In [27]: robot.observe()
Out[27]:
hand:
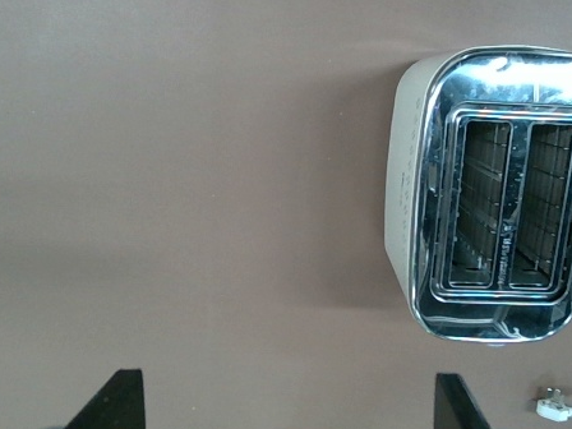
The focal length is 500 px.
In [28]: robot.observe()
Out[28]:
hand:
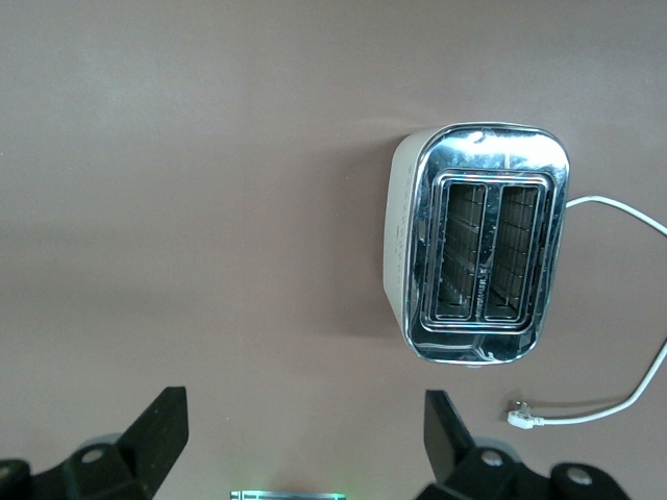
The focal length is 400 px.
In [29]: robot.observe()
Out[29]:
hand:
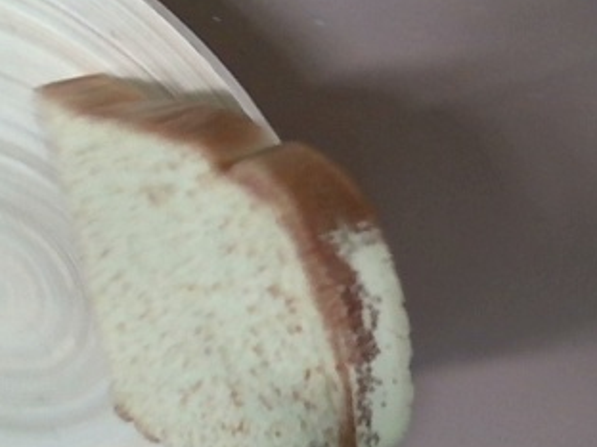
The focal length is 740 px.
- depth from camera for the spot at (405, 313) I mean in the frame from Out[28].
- Roughly 0.421 meters.
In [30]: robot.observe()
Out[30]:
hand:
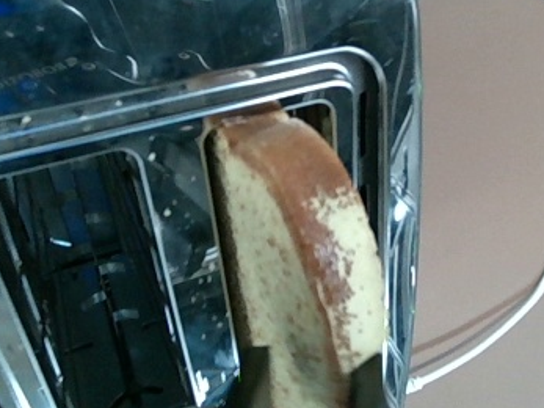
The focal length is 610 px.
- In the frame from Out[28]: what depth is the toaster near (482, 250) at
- Roughly 0.398 meters.
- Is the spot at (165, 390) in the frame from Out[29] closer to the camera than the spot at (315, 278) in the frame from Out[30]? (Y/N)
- N.
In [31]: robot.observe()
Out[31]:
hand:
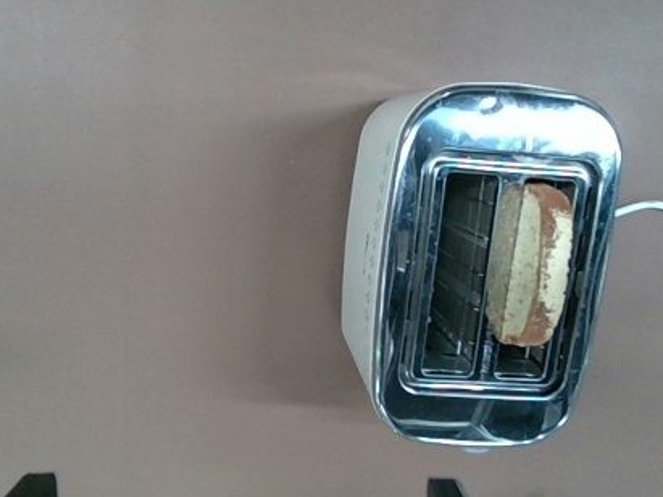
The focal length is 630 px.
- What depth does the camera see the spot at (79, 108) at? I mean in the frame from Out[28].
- Roughly 0.524 meters.
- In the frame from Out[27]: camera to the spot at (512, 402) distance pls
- Roughly 0.637 meters.
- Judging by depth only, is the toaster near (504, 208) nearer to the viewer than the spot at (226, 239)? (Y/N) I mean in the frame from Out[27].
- Y.
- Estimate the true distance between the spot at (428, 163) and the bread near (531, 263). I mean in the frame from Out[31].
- Roughly 0.089 meters.
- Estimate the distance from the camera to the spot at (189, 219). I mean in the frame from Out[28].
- Roughly 0.563 meters.
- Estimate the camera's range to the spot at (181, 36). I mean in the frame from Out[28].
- Roughly 0.508 meters.
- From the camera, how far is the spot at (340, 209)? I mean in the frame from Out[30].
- Roughly 0.137 meters.
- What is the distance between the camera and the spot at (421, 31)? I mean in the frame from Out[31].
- Roughly 0.564 meters.
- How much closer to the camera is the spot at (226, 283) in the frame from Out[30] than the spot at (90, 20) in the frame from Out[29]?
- 0.046 meters.
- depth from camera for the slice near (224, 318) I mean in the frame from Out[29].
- Roughly 0.165 meters.
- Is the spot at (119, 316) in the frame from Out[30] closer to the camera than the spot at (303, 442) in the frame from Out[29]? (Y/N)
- N.
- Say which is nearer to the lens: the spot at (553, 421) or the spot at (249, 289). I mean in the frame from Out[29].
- The spot at (249, 289).
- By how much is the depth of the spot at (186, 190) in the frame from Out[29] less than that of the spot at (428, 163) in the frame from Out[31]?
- 0.240 meters.
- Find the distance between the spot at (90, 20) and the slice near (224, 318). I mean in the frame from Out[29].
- Roughly 0.109 meters.
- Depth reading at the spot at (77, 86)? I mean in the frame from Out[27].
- Roughly 0.558 meters.
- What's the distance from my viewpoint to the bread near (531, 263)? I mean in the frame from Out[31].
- Roughly 0.392 meters.
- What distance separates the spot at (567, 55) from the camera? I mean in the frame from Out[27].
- Roughly 0.358 meters.
